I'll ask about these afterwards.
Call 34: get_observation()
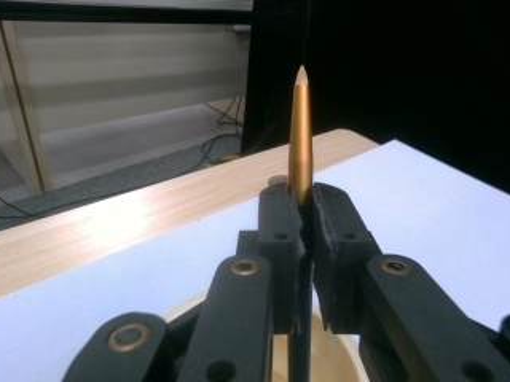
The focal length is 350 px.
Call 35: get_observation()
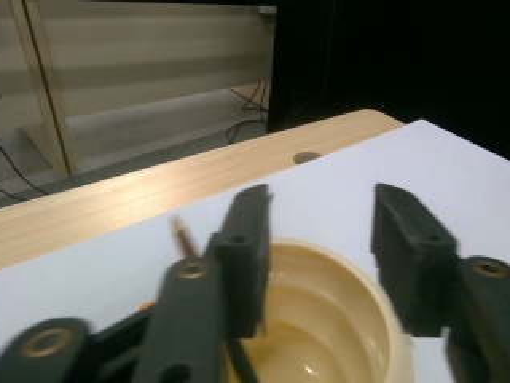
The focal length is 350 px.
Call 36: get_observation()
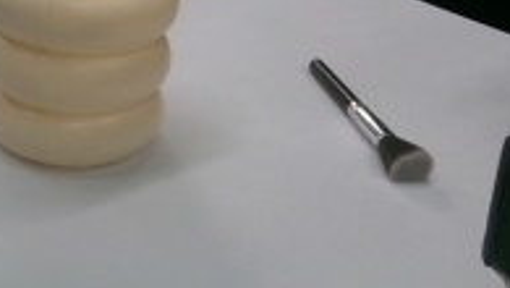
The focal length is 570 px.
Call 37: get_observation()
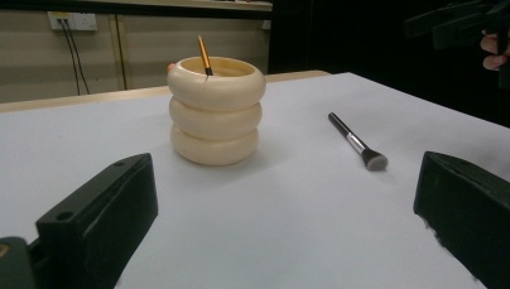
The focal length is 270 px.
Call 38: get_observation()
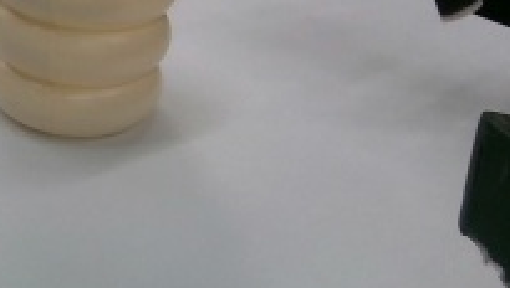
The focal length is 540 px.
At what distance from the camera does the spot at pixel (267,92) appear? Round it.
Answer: 38 centimeters
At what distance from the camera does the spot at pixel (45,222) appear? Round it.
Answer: 23 centimeters
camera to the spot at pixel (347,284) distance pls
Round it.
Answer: 25 centimeters
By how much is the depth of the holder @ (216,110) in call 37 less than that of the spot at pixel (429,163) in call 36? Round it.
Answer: 8 centimeters
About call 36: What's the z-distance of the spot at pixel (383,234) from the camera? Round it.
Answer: 30 centimeters
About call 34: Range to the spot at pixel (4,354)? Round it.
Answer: 21 centimeters
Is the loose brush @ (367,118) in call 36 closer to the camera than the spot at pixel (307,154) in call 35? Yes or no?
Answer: yes
